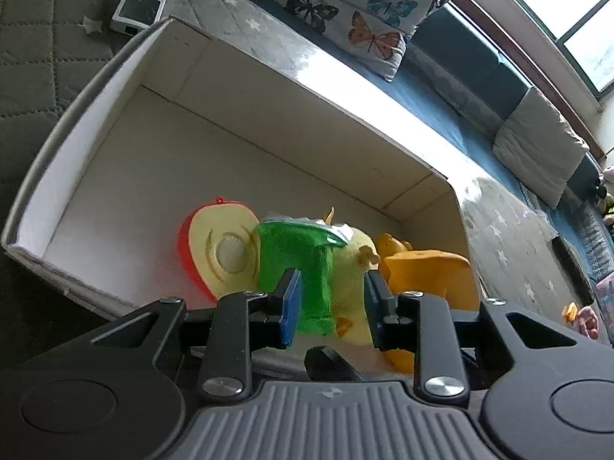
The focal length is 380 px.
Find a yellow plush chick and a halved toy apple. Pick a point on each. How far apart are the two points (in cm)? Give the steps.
Yellow plush chick: pixel (352, 261), depth ~ 21.6 cm
Halved toy apple: pixel (216, 238), depth ~ 19.2 cm
Offset across the image ~ 7.4 cm
Depth offset = 21.6 - 19.2 = 2.4 cm
Total distance = sqrt(offset across the image**2 + depth offset**2) = sqrt(7.4**2 + 2.4**2) = 7.8 cm
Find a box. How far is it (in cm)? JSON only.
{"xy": [185, 121], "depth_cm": 26.4}
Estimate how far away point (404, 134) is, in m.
0.498
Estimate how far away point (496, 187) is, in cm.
61.0
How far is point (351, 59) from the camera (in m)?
1.405
